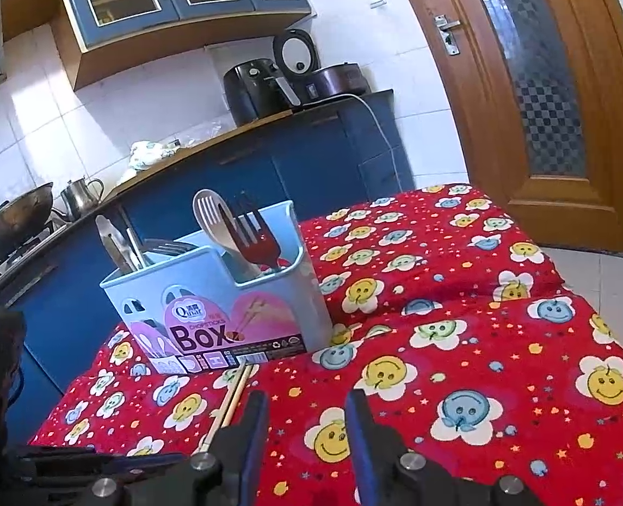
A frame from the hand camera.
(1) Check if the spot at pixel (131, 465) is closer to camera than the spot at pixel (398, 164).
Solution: yes
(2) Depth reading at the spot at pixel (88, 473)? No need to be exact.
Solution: 137 millimetres
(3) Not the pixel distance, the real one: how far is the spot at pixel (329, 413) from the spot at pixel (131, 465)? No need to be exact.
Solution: 126 millimetres
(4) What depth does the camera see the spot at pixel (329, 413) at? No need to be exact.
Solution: 185 millimetres
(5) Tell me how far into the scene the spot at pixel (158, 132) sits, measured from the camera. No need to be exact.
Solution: 1231 millimetres
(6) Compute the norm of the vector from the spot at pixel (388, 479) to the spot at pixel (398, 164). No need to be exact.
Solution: 1537 millimetres
